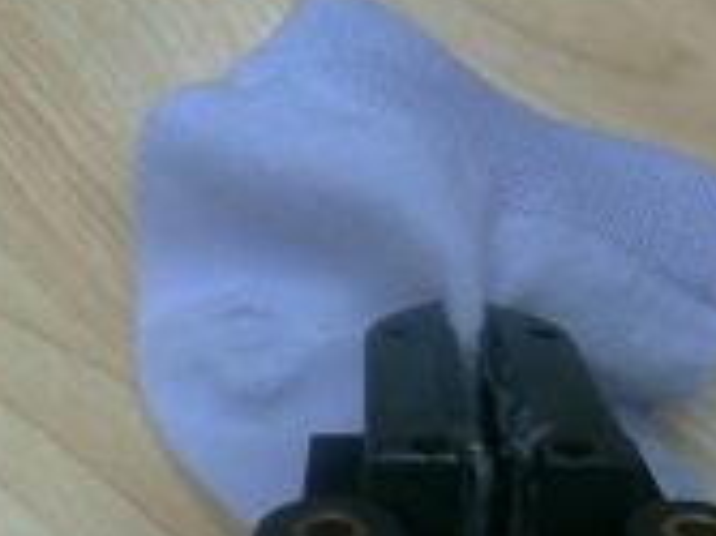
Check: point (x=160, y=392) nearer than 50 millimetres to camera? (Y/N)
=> N.
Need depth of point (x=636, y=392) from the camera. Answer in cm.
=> Roughly 10.9 centimetres.
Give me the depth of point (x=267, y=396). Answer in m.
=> Roughly 0.106 metres.
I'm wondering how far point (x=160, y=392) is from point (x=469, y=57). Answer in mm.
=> Roughly 72 millimetres.
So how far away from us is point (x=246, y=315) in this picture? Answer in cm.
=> Roughly 10.9 centimetres.
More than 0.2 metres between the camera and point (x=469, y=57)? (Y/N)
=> N.
